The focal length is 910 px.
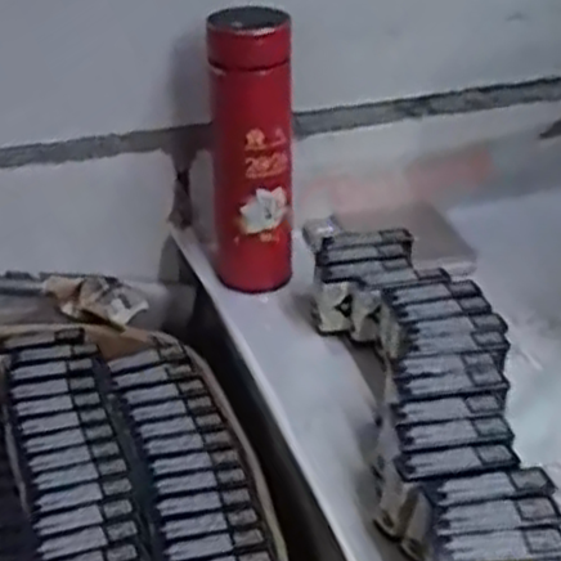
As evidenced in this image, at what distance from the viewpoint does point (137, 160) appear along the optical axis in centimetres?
78.7

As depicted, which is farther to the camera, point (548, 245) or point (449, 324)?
point (548, 245)

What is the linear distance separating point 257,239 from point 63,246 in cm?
19.3

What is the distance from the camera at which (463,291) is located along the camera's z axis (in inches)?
27.03

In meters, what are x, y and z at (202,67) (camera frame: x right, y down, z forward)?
(-0.067, -0.183, 0.780)

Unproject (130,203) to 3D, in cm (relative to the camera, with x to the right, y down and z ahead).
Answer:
(-13.5, -6.9, 81.7)

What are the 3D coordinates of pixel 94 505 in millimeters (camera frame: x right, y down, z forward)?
(-122, 148, 601)

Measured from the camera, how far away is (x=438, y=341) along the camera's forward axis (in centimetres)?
62.0

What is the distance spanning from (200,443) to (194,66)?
0.329m

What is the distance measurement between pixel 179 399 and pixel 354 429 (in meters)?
0.147

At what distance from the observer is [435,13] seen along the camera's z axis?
830mm

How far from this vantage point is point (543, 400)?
0.652 meters

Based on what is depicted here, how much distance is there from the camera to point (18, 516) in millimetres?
662

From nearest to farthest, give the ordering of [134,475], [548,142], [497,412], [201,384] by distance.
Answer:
[497,412] → [134,475] → [201,384] → [548,142]

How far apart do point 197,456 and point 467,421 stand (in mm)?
198

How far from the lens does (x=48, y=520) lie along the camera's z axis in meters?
0.589

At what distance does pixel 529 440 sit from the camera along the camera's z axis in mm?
609

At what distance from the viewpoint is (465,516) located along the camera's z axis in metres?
0.490

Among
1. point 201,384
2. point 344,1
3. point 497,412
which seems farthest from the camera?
point 344,1

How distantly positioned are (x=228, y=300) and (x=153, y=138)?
0.153 meters

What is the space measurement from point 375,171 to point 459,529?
441mm

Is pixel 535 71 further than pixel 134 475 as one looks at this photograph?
Yes

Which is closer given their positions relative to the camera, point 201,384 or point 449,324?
point 449,324
